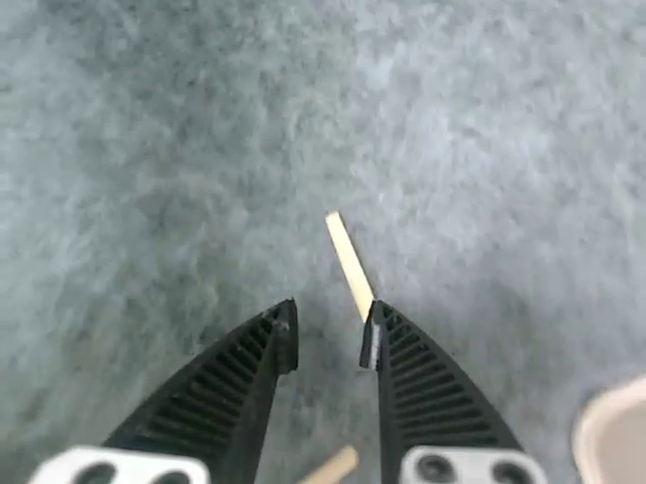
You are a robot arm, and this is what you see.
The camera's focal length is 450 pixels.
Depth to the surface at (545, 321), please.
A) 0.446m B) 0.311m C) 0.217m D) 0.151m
D) 0.151m
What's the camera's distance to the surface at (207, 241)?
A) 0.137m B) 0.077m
A) 0.137m
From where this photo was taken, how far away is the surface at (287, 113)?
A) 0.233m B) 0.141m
B) 0.141m
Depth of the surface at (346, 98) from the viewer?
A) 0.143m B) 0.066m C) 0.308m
A) 0.143m
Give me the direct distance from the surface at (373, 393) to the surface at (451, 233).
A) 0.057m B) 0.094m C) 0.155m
A) 0.057m
